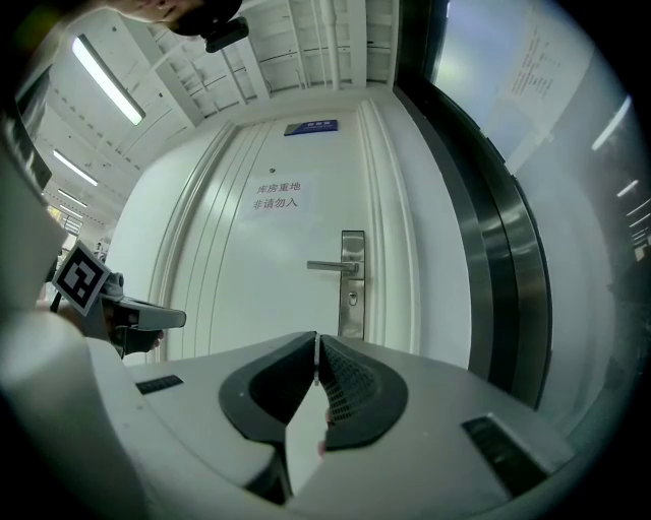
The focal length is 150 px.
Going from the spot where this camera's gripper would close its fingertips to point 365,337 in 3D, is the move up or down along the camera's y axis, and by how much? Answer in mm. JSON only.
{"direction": "down", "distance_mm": 165}

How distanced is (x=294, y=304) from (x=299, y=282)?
0.07 m

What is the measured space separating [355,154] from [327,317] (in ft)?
2.14

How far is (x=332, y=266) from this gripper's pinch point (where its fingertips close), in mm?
285

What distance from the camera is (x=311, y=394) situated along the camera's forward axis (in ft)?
1.13

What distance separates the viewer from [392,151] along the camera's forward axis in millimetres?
505

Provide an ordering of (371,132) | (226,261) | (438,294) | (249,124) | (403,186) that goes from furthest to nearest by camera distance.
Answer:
1. (249,124)
2. (371,132)
3. (226,261)
4. (403,186)
5. (438,294)

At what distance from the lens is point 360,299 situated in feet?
1.35

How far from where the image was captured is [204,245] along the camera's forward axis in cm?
54.2

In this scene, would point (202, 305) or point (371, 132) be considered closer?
point (202, 305)

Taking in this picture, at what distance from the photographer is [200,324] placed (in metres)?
0.45

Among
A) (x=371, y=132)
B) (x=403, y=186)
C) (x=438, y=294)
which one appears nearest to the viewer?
(x=438, y=294)

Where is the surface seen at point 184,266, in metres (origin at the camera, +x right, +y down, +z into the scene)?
(-0.602, 0.042, 0.526)

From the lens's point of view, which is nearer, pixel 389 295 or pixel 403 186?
pixel 389 295

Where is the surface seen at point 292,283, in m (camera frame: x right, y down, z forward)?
(-0.097, 0.082, 0.455)

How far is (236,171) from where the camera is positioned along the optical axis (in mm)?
658

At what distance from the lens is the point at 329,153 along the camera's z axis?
609mm

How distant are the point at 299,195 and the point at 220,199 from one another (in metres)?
0.40

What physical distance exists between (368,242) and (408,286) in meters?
0.18

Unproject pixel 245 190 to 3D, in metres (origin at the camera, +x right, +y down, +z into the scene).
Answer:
(-0.346, -0.293, 0.601)

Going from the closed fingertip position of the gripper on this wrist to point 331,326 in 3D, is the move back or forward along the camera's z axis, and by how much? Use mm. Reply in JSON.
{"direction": "forward", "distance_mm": 298}

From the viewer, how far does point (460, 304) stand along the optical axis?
0.34 metres

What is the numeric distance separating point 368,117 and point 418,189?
1.734ft

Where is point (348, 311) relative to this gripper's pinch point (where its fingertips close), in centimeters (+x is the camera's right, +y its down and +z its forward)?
(7.3, 9.7, 30.0)

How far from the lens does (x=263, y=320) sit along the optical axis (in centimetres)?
43.0

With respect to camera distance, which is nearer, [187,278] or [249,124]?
[187,278]

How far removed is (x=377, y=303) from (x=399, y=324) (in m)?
0.08
